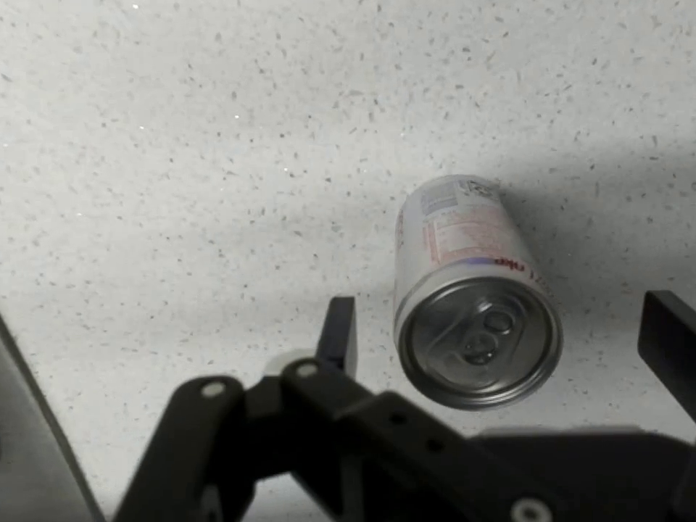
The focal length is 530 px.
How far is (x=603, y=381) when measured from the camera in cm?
29.6

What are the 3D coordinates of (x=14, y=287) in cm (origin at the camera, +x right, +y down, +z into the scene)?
(-17.6, 1.4, 30.0)

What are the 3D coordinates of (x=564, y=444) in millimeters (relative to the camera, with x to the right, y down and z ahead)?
(37, 32, 88)

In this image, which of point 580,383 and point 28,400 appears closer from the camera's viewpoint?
point 580,383

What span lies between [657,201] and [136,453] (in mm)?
336

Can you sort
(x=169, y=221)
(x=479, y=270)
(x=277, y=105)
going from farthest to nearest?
(x=169, y=221)
(x=277, y=105)
(x=479, y=270)

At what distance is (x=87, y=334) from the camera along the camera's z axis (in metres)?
0.310

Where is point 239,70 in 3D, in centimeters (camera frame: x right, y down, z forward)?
(-4.7, -8.4, 23.9)

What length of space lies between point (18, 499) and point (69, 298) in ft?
0.563

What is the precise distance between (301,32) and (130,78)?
8.0 cm

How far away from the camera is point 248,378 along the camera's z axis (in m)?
0.315

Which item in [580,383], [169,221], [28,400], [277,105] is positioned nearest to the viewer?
[277,105]

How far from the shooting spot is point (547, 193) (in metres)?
0.250

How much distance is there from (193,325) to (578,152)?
220mm

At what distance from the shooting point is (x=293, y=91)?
0.241m

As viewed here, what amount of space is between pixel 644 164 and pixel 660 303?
12.7 cm

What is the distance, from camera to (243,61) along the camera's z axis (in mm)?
237

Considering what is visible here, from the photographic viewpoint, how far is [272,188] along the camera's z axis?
262 millimetres

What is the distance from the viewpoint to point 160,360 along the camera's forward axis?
1.031ft

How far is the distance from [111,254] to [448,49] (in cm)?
19.6

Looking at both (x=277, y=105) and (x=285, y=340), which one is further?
(x=285, y=340)

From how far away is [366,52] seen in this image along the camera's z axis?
0.230 metres

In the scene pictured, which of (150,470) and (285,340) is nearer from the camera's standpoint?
(150,470)
